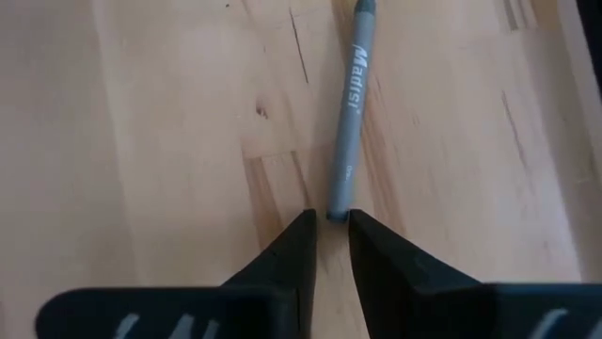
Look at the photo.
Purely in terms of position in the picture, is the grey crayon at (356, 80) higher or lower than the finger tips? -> Higher
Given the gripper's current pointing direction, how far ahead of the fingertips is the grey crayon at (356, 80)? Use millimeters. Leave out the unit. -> 17
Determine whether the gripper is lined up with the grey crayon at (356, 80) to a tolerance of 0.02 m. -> No
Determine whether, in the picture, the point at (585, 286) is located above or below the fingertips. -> Below
